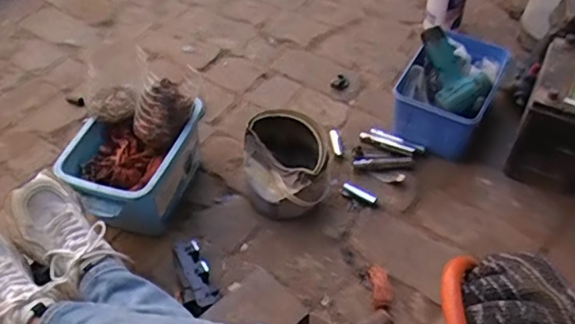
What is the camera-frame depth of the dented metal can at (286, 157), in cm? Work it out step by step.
Edge pixels: (286, 109), (286, 219)
Real size across the view ≈ 20.4 cm
Size in the image = 219 − 109 = 110 px
Focal length ≈ 530 px
Distance from the camera = focal length × real size ÷ size in the image = 530 × 20.4 ÷ 110 = 98.3 cm
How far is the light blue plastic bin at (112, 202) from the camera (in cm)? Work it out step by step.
Edge pixels: (53, 165), (199, 164)
Real size across the view ≈ 27.0 cm
Size in the image = √((199 − 53)² + (165 − 164)²) = 146 px
Distance from the camera = focal length × real size ÷ size in the image = 530 × 27.0 ÷ 146 = 98.0 cm
